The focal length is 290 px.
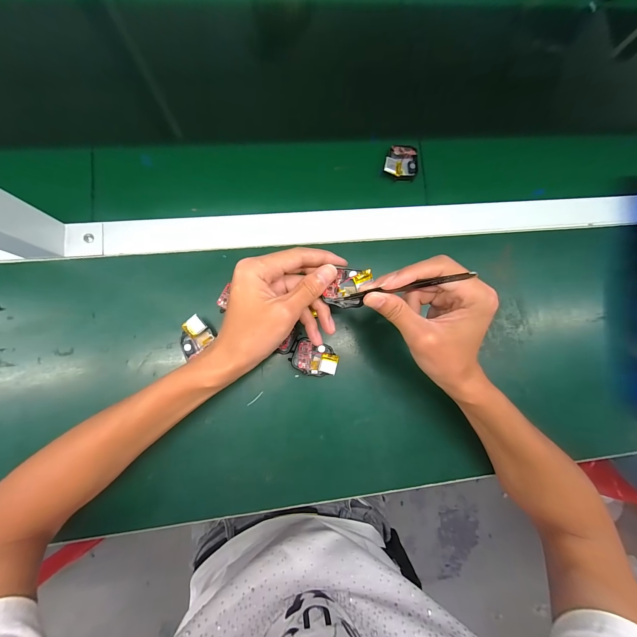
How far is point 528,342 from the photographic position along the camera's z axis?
36.4cm

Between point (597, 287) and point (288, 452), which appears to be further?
point (597, 287)

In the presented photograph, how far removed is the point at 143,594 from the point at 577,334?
4.366ft

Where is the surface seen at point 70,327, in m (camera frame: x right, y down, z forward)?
(-0.273, 0.010, 0.314)

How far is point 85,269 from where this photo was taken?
0.324 metres

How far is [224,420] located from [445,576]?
1168 millimetres

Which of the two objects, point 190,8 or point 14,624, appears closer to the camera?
point 14,624

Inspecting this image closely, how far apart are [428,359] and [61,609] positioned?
4.815 feet

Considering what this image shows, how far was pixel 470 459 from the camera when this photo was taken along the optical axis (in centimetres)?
33.5

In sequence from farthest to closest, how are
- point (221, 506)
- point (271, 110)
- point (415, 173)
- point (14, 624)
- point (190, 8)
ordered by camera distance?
point (271, 110)
point (190, 8)
point (415, 173)
point (221, 506)
point (14, 624)

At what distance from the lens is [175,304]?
32.7cm

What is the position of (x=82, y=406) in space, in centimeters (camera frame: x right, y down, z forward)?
(-25.6, 9.5, 30.9)

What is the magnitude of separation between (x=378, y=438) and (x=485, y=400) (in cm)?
12.8

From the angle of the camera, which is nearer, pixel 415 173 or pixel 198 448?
pixel 198 448

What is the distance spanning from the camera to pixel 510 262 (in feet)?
1.208

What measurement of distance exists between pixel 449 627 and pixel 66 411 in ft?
1.392

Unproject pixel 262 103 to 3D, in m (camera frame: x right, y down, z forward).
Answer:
(-0.199, -0.761, 1.010)

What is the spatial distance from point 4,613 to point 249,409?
20.6 centimetres

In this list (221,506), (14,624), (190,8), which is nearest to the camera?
(14,624)

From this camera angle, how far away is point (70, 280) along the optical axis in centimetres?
32.1

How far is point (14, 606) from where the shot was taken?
18.8cm

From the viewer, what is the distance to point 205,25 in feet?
2.600

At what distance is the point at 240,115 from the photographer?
1006 mm
